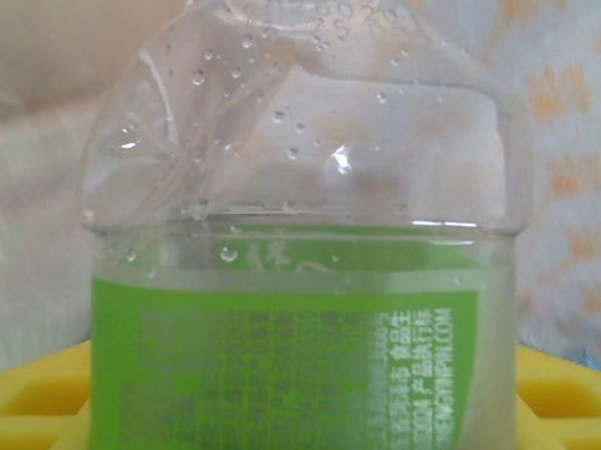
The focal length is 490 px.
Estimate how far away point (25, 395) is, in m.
0.07
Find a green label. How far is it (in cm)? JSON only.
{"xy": [232, 378], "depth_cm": 4.8}
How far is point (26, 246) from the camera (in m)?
0.18
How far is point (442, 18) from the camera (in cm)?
38.4
